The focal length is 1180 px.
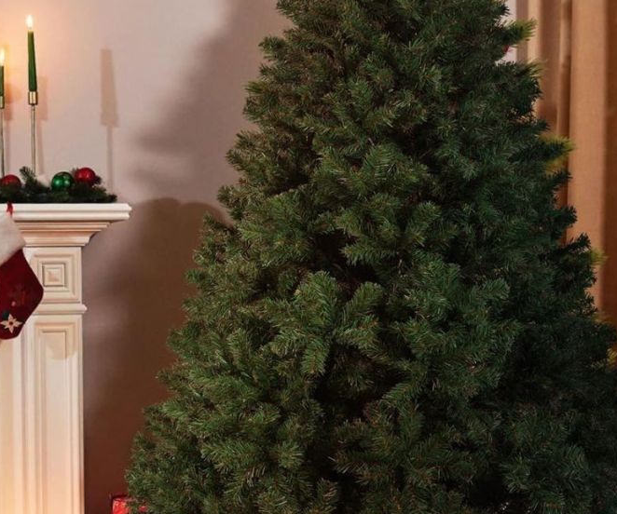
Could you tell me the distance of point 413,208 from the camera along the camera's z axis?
2.19 meters

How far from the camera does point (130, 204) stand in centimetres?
336

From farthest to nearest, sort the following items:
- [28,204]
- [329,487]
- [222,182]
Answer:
[222,182]
[28,204]
[329,487]

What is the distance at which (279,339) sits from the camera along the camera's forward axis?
2.18m

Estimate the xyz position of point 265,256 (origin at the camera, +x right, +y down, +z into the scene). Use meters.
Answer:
(-0.08, 0.00, 2.27)

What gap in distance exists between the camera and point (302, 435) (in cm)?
218

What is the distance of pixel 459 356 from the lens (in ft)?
6.99

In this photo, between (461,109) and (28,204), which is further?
(28,204)

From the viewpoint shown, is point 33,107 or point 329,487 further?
point 33,107

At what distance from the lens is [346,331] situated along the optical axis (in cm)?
215

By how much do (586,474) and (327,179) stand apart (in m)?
0.72

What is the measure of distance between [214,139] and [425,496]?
1.60 m

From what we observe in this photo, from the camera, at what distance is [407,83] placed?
223 centimetres

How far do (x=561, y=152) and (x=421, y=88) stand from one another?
377 millimetres

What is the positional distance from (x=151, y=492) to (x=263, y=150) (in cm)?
75

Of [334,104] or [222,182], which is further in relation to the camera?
[222,182]

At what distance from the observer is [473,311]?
2131 millimetres

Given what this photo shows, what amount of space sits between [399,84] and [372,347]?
498mm

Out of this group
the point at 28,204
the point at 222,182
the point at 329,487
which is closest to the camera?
the point at 329,487

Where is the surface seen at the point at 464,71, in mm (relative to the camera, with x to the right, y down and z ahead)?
(294, -350, 2262)

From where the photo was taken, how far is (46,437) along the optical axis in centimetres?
299

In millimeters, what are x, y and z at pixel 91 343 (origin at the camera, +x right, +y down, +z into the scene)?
(-615, 244, 3328)

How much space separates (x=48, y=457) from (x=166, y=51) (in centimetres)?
120
